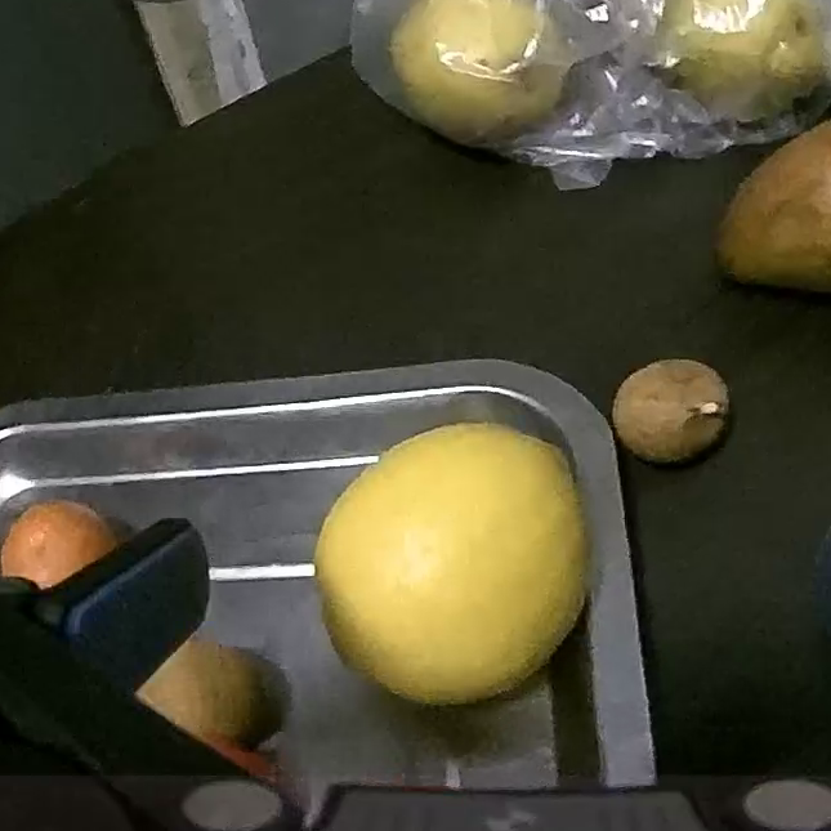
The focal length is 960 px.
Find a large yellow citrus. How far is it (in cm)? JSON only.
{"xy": [451, 561], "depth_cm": 17.8}
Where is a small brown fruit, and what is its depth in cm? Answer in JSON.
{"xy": [671, 410], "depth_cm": 23.1}
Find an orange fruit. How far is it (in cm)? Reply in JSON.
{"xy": [56, 541], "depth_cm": 21.7}
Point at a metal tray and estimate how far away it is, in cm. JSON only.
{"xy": [595, 436], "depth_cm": 23.8}
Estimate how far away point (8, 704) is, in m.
0.075
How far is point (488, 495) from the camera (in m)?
0.185
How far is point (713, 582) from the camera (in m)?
0.221
